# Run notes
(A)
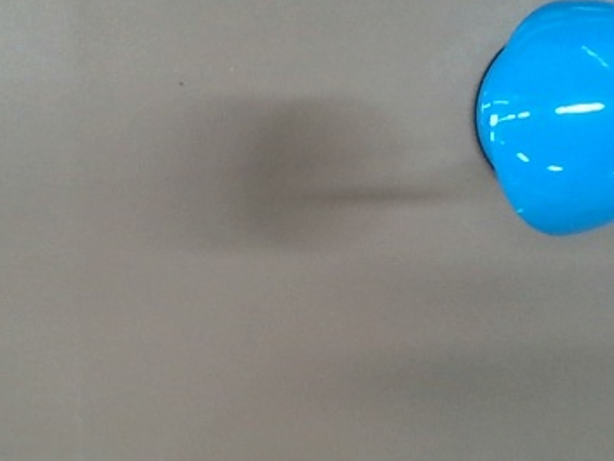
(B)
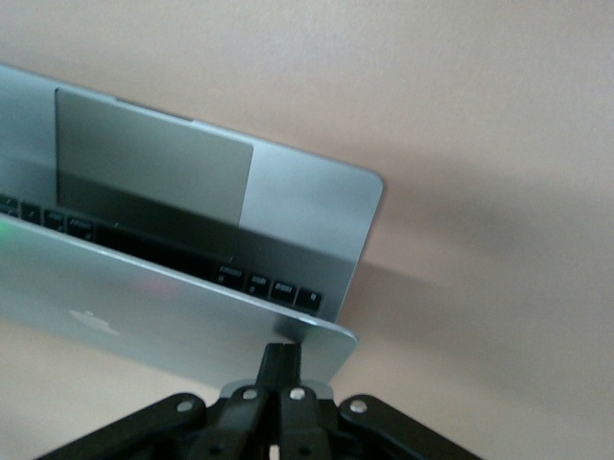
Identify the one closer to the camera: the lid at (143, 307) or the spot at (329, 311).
the lid at (143, 307)
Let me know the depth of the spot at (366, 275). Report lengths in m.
0.260 m
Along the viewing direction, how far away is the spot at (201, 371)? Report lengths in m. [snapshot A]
0.576 m
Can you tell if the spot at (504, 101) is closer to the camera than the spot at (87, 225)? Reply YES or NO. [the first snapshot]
YES
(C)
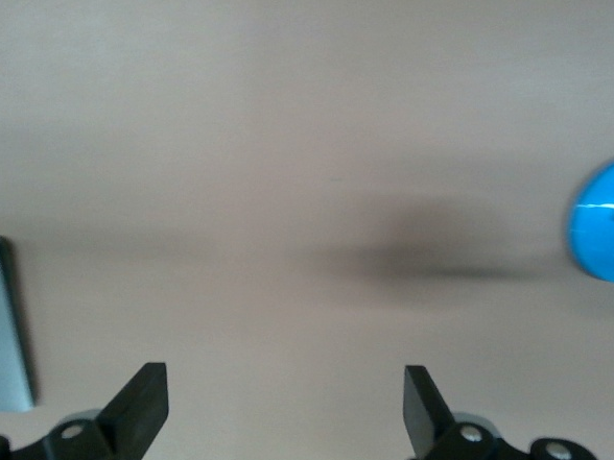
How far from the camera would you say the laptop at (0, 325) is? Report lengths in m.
0.433 m
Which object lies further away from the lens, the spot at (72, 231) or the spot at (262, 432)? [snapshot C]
the spot at (262, 432)
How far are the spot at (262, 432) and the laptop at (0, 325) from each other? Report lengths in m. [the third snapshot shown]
0.312 m
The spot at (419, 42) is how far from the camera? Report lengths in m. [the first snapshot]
0.559 m
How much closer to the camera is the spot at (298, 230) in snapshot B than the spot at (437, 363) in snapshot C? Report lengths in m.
0.210 m
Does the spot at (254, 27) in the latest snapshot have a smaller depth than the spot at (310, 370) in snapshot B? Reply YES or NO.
NO
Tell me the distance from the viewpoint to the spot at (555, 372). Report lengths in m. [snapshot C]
0.460 m
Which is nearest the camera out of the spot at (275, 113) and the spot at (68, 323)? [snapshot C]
the spot at (275, 113)
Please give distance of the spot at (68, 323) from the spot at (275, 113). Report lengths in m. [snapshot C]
0.317 m
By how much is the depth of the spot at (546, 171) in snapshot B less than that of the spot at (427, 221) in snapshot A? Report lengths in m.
0.365 m
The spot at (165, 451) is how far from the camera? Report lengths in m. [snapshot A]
0.583 m
